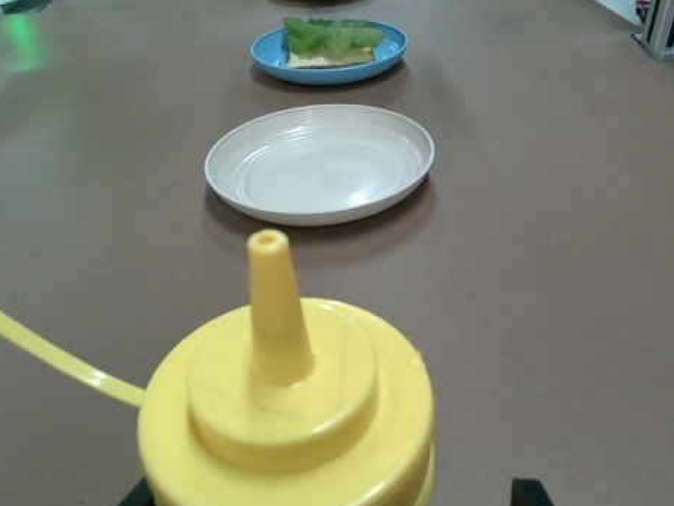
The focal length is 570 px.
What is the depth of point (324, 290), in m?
0.39
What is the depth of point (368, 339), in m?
0.12
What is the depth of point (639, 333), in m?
0.35
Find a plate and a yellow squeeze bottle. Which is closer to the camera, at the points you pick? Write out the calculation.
Plate: at (318, 164), depth ≈ 51.9 cm
Yellow squeeze bottle: at (286, 419), depth ≈ 10.7 cm
Depths: 10.7 < 51.9
Closer: yellow squeeze bottle
